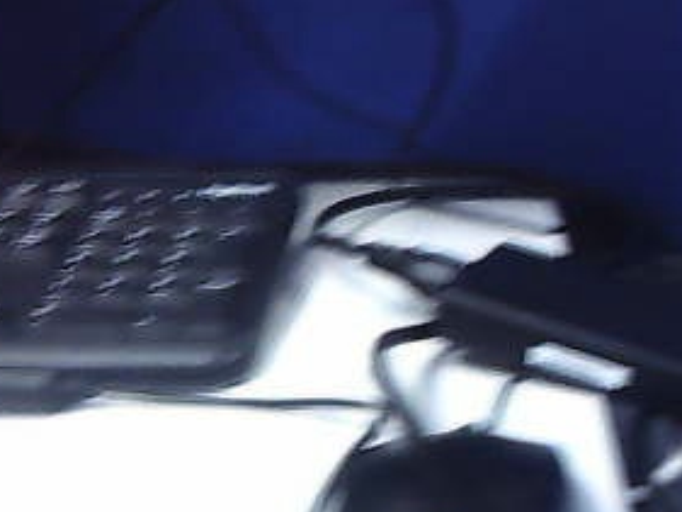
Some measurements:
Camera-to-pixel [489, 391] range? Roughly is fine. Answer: 39 cm
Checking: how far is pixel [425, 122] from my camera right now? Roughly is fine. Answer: 63 cm
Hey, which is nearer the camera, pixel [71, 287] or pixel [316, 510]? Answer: pixel [316, 510]
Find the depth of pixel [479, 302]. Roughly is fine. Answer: 40 cm
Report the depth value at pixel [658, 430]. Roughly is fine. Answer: 38 cm
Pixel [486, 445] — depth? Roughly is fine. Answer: 30 cm
